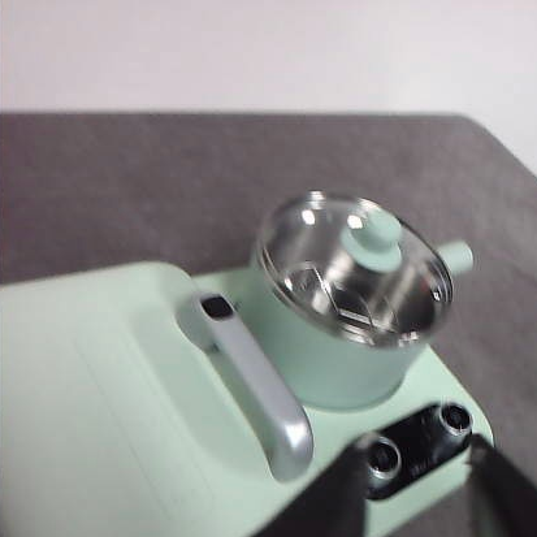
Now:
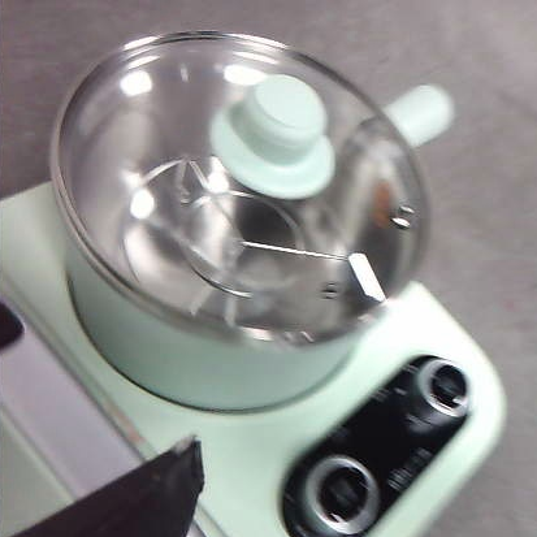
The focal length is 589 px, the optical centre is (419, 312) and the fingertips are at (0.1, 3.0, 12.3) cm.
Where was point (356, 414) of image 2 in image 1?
[395, 424]
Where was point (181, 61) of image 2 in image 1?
[329, 211]
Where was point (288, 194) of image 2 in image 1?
[375, 269]
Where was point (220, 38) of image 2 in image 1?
[352, 199]
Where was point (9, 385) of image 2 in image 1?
[226, 333]
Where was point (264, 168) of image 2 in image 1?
[366, 254]
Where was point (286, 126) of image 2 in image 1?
[382, 233]
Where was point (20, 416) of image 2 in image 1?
[231, 350]
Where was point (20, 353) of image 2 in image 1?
[232, 322]
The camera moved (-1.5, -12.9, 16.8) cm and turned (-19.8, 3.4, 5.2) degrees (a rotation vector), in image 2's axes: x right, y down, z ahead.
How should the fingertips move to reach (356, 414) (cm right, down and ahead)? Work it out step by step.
Match in image 1: (395, 424)
Lens distortion: small
Without the rotation = (395, 424) rotated by (19.8, -3.4, -5.2) degrees = (361, 222)
Disparity in y = 222 − 414 = -192 px
Pixels from centre = 222 − 312 = -90 px
Depth = (focal length × move down − pixels from centre × move ahead) ÷ disparity = (589 × (-12.9) − (-90) × 16.8) ÷ (-192) = (-7598.1 − (-1512)) ÷ (-192) = -6086.1 ÷ (-192) = 31.7 cm
Right of the camera = (x − centre x) × depth ÷ focal length = (356 − 419) × 31.7 ÷ 589 = -3.4 cm
Down from the camera = (y − centre y) × depth ÷ focal length = (414 − 312) × 31.7 ÷ 589 = 5.5 cm
From the fingertips = (right, down, depth) − fingertips = (-3.4, 5.5, 31.7) − (0.1, 3.0, 12.3) = (-3.5, 2.5, 19.4) cm
Between the fingers? no
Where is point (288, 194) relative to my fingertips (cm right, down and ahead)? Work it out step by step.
Match in image 1: (375, 269)
Lens distortion: small
Without the rotation = (375, 269) rotated by (19.8, -3.4, -5.2) degrees = (320, 56)
Disparity in y = 56 − 194 = -138 px
Pixels from centre = 56 − 312 = -256 px
Depth = (focal length × move down − pixels from centre × move ahead) ÷ disparity = (589 × (-12.9) − (-256) × 16.8) ÷ (-138) = (-7598.1 − (-4300.8)) ÷ (-138) = -3297.3 ÷ (-138) = 23.9 cm
Right of the camera = (x − centre x) × depth ÷ focal length = (288 − 419) × 23.9 ÷ 589 = -5.3 cm
Down from the camera = (y − centre y) × depth ÷ focal length = (194 − 312) × 23.9 ÷ 589 = -4.8 cm
From the fingertips = (right, down, depth) − fingertips = (-5.3, -4.8, 23.9) − (0.1, 3.0, 12.3) = (-5.4, -7.8, 11.6) cm
Between the fingers? no
